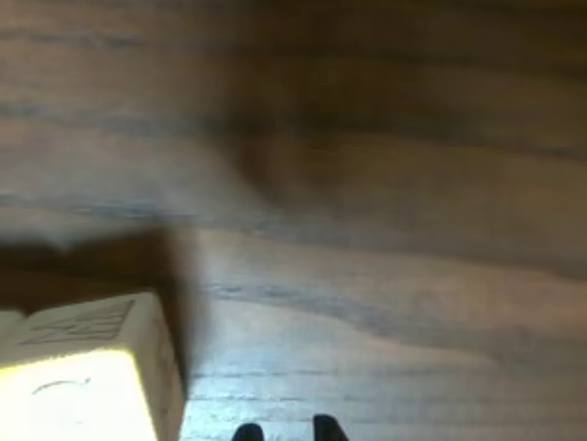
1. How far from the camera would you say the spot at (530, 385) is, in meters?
Somewhere near 0.145 m.
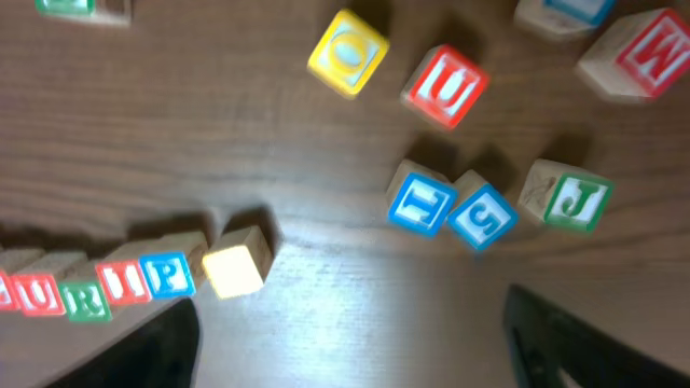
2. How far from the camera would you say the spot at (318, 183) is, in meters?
Somewhere near 0.225 m.
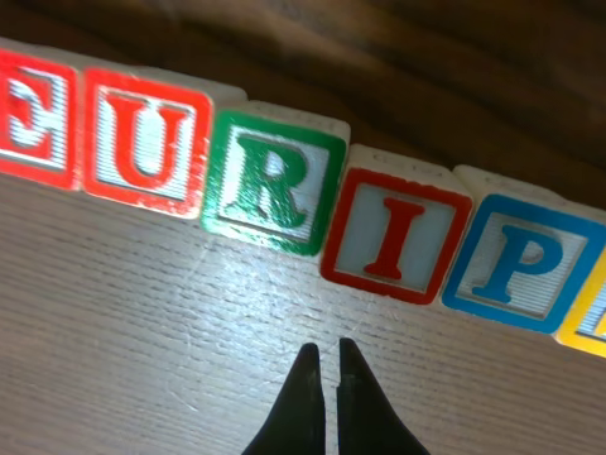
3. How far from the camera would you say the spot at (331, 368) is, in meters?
Somewhere near 0.146 m.
